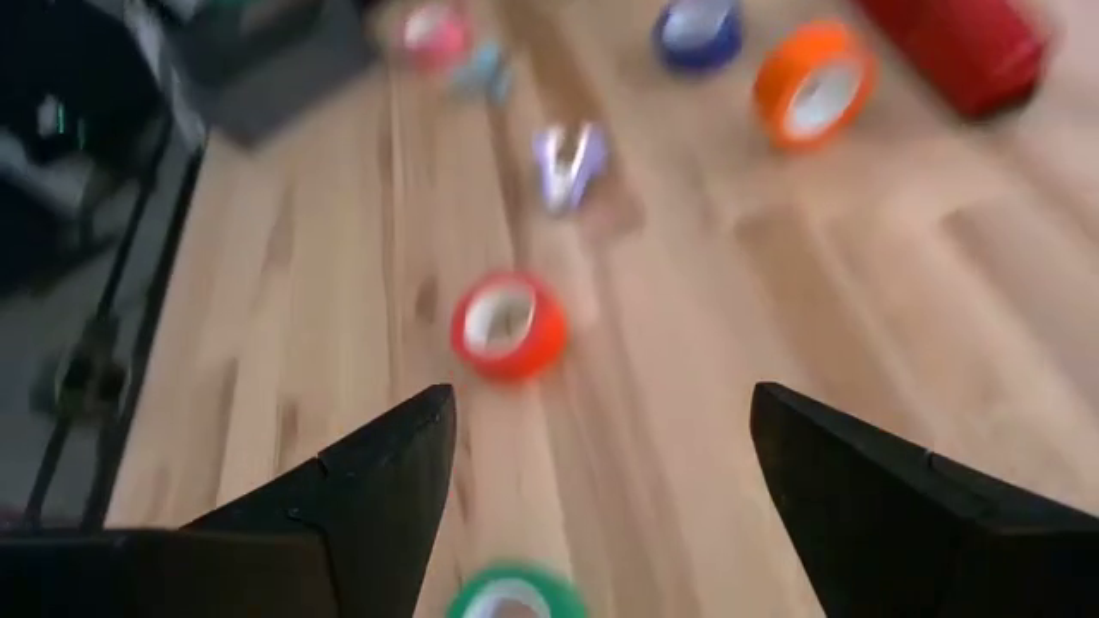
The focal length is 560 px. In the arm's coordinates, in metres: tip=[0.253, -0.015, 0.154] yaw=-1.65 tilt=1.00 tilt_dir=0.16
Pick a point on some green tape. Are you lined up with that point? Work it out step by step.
Green tape: pixel (524, 584)
Where the gripper would land, going straight down: (720, 560)
Gap right in the picture ≈ -0.083 m
Gap up in the picture ≈ -0.010 m
Picture right, in the arm's axes = (cos(yaw), sin(yaw)) = (cos(-1.65), sin(-1.65)) = (-0.079, -0.997)
Picture up, in the arm's axes = (-sin(yaw), cos(yaw)) = (0.997, -0.079)
Move = gap right · picture right + gap up · picture up = -0.083 · (-0.079, -0.997) + (-0.010) · (0.997, -0.079) = (-0.003, 0.084) m
Goal = tip + move = (0.253, -0.015) + (-0.003, 0.084) = (0.250, 0.069) m
Distance to move = √((-0.003)² + 0.084²) = 0.084 m
Lined up (within 0.02 m)? 0.084 ≥ 0.02, so no
